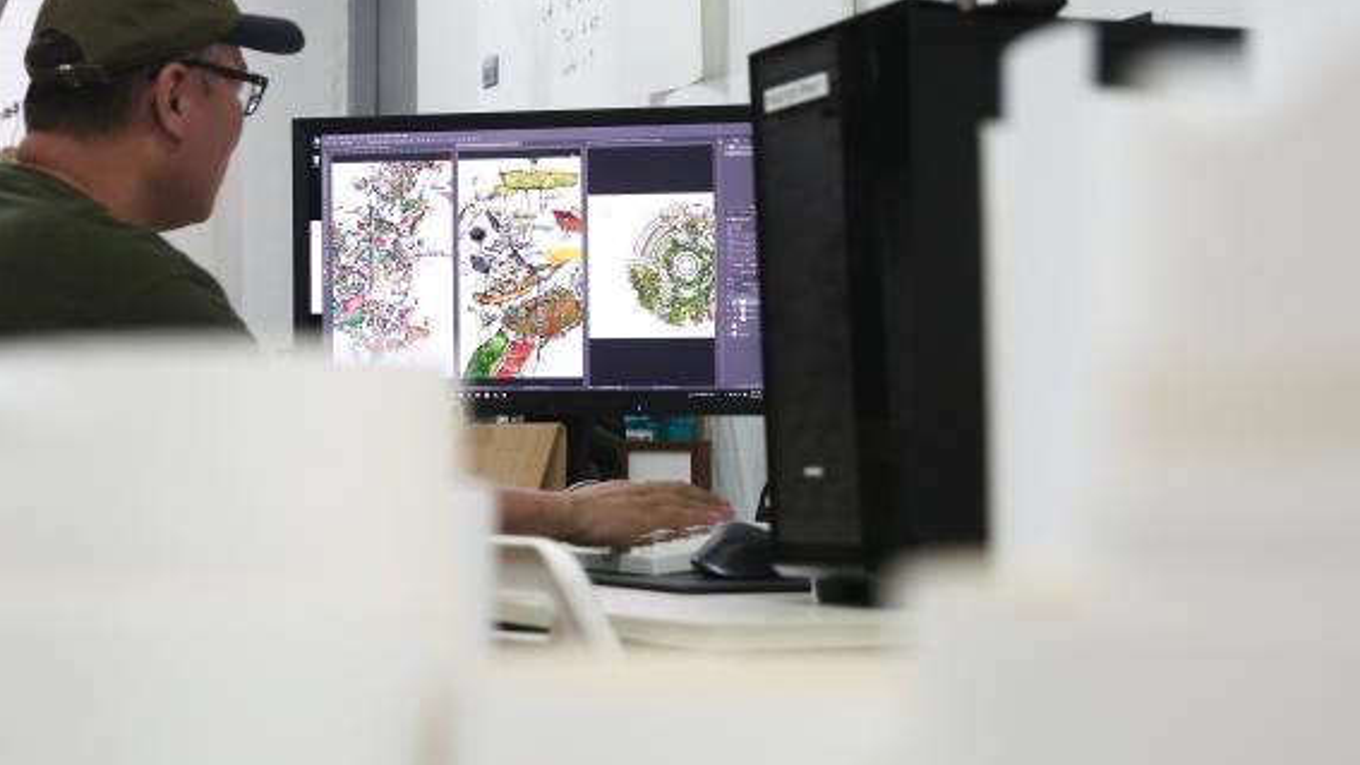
> Could you tell me how far apart the black baseball cap at x=140, y=15 and the computer monitor at x=538, y=255 really are?
a: 1.21 m
b: 0.55 m
b
> Check whether the computer monitor at x=538, y=255 lies at a greater depth than the computer tower at x=886, y=274.
a: Yes
b: No
a
> Which is the far one, the black baseball cap at x=140, y=15 or the point at x=1298, y=598?
a: the point at x=1298, y=598
b: the black baseball cap at x=140, y=15
b
> How far back from the lens is the point at x=677, y=358?
a: 1.93 m
b: 4.53 m
c: 1.26 m
d: 2.96 m
d
> What is the depth value of the point at x=372, y=466?
a: 1.15 m
b: 0.56 m
a
> Range to the point at x=557, y=308?
a: 0.51 m
b: 0.93 m
c: 3.04 m
d: 1.68 m
c
> How far off is the point at x=677, y=358 from the computer tower at x=886, y=274?
a: 0.29 m
b: 0.55 m
c: 1.01 m
d: 0.16 m
c
